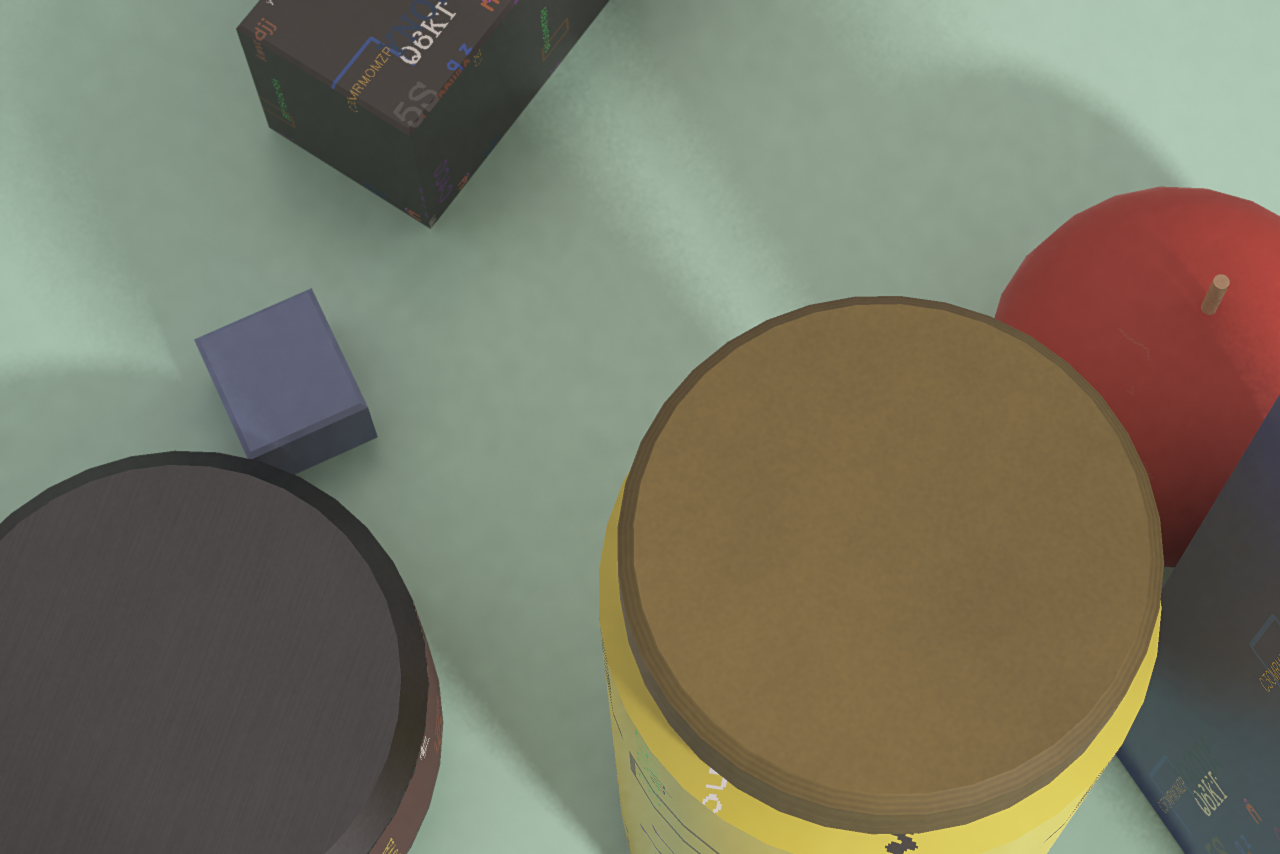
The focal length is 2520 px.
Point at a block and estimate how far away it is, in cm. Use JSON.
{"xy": [287, 385], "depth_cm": 44.5}
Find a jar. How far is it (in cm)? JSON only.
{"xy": [876, 591], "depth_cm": 29.8}
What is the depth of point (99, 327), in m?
0.468
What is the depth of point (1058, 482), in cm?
30.3
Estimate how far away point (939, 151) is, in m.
0.478
